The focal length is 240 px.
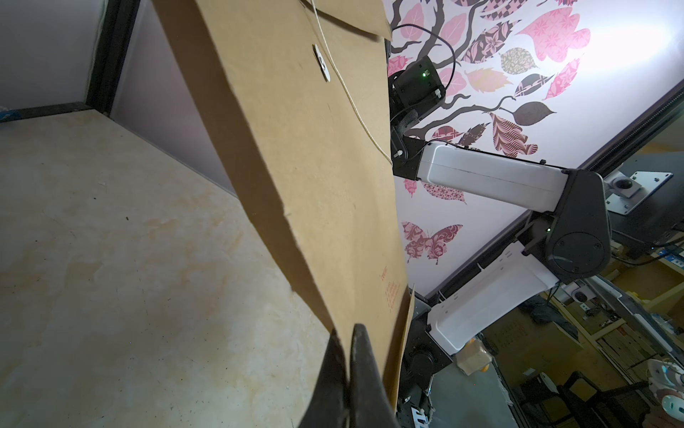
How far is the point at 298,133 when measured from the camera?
0.079 m

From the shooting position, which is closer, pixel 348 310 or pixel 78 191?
pixel 348 310

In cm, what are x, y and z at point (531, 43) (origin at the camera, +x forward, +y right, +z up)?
(50.1, 39.3, 31.8)

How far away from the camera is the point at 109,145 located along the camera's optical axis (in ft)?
1.454

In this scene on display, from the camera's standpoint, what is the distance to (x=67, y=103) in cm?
47.2

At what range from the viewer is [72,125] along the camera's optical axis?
42.5 cm

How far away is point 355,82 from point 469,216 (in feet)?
2.031

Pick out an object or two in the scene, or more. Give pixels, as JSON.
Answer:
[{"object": "string", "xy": [355, 107]}]

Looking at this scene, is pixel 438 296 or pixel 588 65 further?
pixel 438 296

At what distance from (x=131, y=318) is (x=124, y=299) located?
25mm

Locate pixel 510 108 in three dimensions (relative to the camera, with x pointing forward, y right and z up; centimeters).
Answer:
(55.8, 38.8, 21.3)

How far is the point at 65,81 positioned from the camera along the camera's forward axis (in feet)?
1.483

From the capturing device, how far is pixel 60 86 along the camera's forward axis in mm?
449

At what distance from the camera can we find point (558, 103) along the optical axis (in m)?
0.553

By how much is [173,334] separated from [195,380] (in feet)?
0.200

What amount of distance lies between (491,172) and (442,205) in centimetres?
36.2

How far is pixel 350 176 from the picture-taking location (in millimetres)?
126

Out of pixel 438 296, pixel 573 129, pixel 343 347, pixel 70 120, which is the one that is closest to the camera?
pixel 343 347
